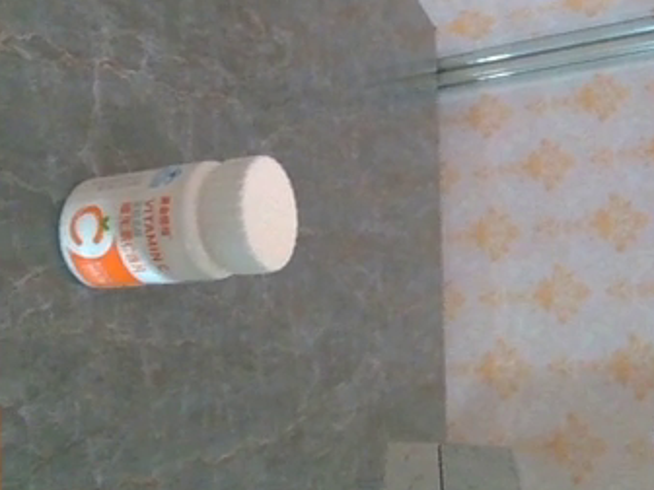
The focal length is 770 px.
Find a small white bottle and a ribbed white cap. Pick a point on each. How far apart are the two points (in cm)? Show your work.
Small white bottle: pixel (205, 220), depth ≈ 25.9 cm
Ribbed white cap: pixel (250, 216), depth ≈ 25.6 cm
Difference across the image ≈ 1.5 cm
Depth difference = 25.9 − 25.6 = 0.3 cm
Distance = √(difference across the image² + depth difference²) = √(1.5² + 0.3²) = 1.5 cm
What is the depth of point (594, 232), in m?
0.763
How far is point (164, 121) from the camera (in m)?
0.364
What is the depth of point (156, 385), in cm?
33.0
